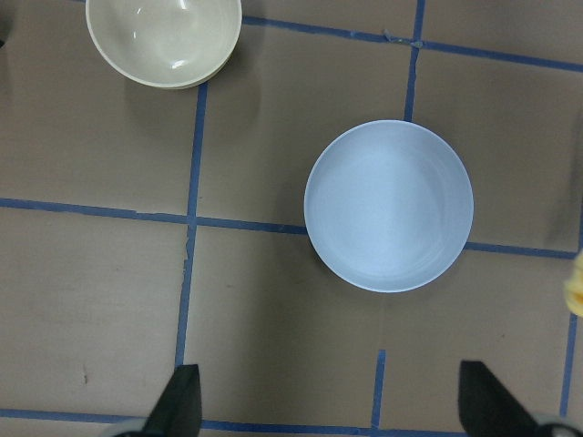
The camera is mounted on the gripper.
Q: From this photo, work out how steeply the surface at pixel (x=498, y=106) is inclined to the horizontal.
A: 0°
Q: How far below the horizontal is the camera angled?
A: 85°
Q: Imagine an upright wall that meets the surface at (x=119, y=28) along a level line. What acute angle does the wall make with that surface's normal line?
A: 59°
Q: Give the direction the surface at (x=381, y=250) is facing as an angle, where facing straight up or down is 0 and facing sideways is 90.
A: 1°
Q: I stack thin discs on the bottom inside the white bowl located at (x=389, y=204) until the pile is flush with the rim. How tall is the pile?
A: 25 mm
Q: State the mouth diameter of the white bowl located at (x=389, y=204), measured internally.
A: 194 mm
